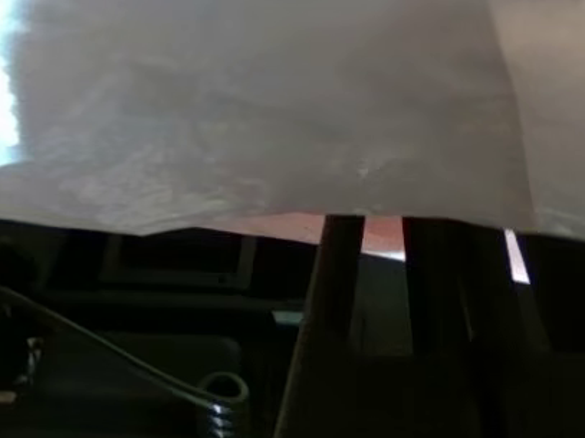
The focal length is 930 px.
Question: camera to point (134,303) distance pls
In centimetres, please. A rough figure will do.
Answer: 48 centimetres

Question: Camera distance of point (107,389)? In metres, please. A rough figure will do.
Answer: 0.44 metres

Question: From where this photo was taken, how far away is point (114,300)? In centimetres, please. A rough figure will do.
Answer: 48 centimetres

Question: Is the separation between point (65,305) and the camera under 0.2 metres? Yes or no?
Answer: no

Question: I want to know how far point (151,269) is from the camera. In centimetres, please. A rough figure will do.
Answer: 51 centimetres

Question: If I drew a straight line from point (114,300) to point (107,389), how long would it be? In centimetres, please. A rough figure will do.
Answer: 5 centimetres

